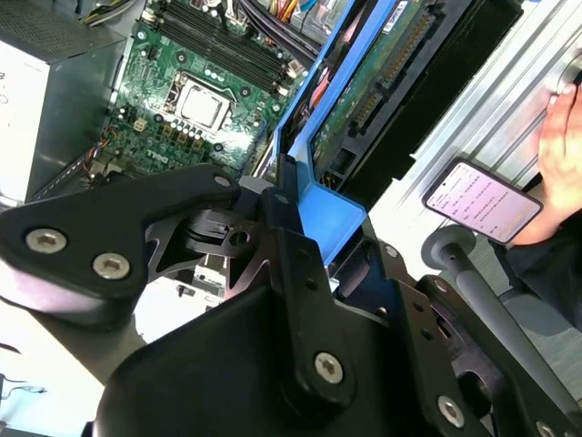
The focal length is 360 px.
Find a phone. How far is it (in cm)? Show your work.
Pixel: (466, 195)
Opposite edges: (469, 227), (496, 178)
Apparent span = √((496 - 469)² + (227 - 178)²) = 56 px
Real span ≈ 7.8 cm
Distance = focal length · real span / apparent span = 360 · 7.8 / 56 = 50.1 cm
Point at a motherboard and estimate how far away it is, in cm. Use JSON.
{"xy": [206, 88], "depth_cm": 39.3}
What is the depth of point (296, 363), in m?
0.06
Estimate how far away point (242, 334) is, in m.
0.07
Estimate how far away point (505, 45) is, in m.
0.40
